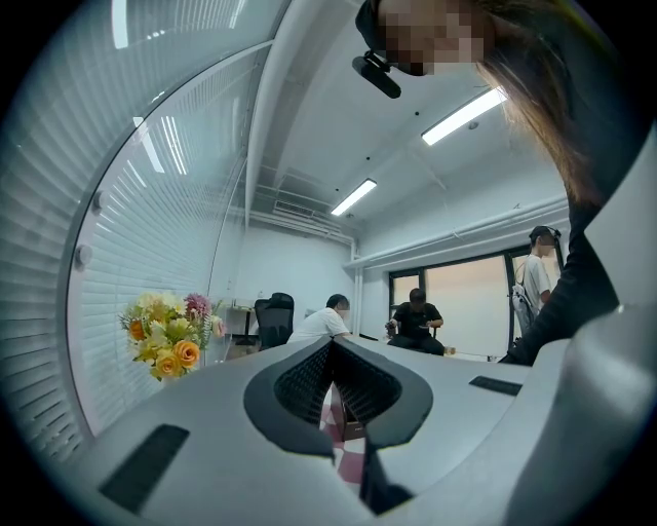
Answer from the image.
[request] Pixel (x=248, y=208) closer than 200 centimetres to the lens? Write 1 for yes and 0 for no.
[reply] 0
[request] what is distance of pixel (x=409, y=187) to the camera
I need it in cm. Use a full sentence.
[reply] The distance between the lens and pixel (x=409, y=187) is 281.1 centimetres.
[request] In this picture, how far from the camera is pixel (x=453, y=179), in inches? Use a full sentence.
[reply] From the lens, pixel (x=453, y=179) is about 87.7 inches away.
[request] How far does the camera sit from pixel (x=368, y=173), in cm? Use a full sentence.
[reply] Looking through the camera, pixel (x=368, y=173) is about 259.5 centimetres away.
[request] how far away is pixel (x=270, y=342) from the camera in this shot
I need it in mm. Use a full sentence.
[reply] Pixel (x=270, y=342) has a depth from the camera of 1379 millimetres.
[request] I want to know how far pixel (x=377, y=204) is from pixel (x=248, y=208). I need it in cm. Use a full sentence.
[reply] The 3D distance between pixel (x=377, y=204) and pixel (x=248, y=208) comes to 280.9 centimetres.
